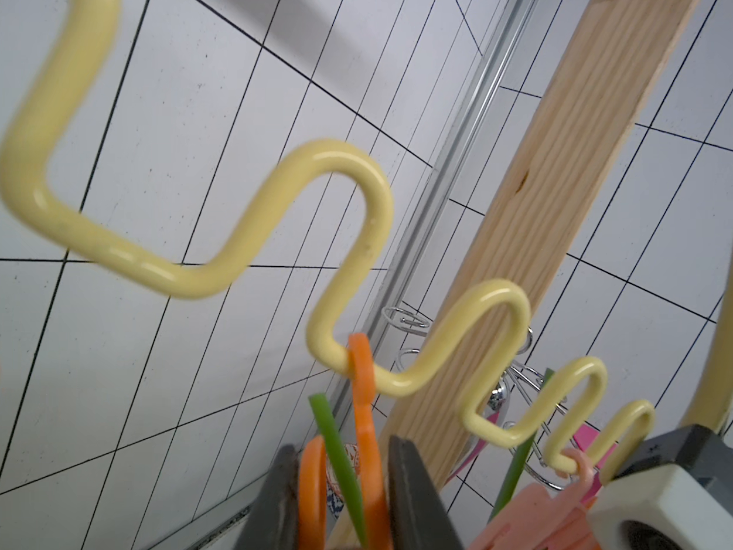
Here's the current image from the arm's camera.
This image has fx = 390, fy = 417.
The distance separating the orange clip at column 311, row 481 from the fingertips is 0.015 metres.
